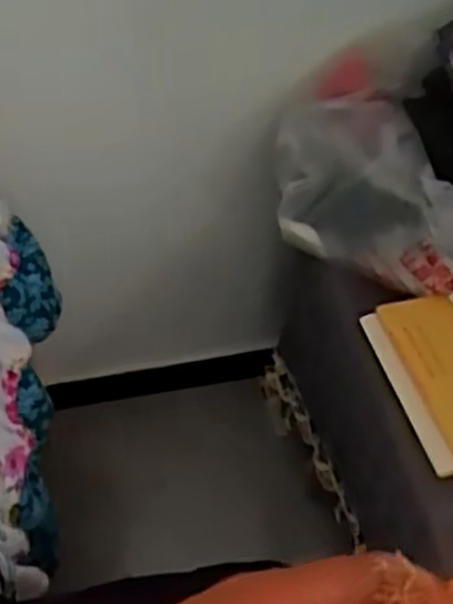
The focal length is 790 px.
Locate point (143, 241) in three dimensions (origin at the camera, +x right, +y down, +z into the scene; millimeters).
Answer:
(-123, -88, 1160)

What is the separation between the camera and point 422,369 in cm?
73.7

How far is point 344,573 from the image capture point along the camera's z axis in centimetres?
23.7

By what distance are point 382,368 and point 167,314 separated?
556 mm

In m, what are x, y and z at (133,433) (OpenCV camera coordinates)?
(-0.166, 0.235, 1.391)

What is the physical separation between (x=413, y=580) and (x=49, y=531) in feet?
2.445

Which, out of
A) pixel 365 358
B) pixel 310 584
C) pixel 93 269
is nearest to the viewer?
pixel 310 584

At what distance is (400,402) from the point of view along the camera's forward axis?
0.736 meters

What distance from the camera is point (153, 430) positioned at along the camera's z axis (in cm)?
138.9

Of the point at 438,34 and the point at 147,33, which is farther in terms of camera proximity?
the point at 147,33

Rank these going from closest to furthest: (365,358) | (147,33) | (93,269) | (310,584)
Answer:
(310,584), (365,358), (147,33), (93,269)

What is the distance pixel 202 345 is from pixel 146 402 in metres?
0.172

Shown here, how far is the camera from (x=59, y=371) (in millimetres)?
1294

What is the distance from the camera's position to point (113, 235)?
1147 millimetres

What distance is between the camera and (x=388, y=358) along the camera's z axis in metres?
0.754

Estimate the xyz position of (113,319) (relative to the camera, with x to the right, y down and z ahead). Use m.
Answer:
(-0.180, 0.028, 1.245)

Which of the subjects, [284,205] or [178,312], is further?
[178,312]

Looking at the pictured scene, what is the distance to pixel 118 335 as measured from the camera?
49.99 inches

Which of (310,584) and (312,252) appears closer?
(310,584)

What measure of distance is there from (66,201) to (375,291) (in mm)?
495

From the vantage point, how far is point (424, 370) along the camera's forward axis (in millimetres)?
736

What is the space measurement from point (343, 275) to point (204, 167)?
335 mm

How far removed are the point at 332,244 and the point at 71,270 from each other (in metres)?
0.496
